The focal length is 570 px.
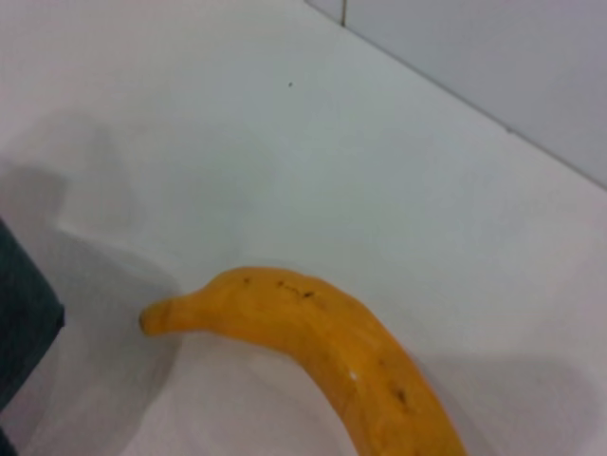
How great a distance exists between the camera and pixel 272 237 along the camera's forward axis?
1.020 feet

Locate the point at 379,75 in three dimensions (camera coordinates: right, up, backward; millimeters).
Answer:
(47, 103, -386)

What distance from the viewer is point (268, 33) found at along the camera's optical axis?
406 millimetres

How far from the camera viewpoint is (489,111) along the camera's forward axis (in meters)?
0.361

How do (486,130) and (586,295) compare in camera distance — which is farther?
(486,130)

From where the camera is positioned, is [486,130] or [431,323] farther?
[486,130]

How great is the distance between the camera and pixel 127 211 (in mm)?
315

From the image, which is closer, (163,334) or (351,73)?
(163,334)

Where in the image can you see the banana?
(331, 352)

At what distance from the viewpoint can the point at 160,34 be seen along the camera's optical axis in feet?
1.312

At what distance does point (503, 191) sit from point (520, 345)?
0.313 feet

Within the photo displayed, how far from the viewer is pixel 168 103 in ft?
1.192

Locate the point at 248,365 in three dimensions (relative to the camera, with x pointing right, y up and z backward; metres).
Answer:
(-0.029, -0.064, -0.271)

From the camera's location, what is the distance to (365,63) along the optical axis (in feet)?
1.286

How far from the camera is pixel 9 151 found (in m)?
0.334

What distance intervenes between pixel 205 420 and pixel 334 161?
0.165 meters

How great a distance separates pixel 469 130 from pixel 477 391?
0.167m

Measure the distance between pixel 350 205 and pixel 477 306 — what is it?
8.8 centimetres
